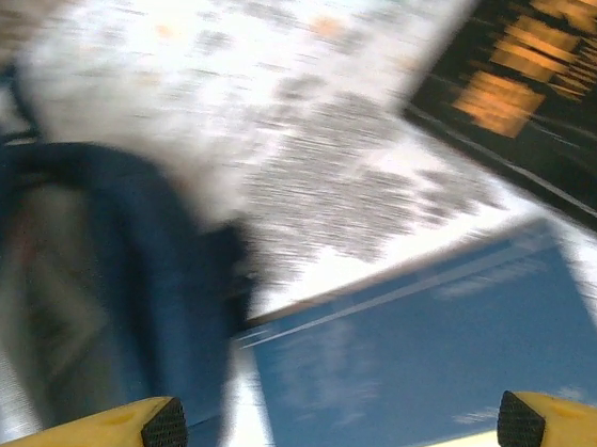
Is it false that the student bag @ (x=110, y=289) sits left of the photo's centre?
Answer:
no
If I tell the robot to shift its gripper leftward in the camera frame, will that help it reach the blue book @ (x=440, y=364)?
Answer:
no
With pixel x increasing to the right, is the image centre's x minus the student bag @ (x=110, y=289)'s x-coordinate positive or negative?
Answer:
positive
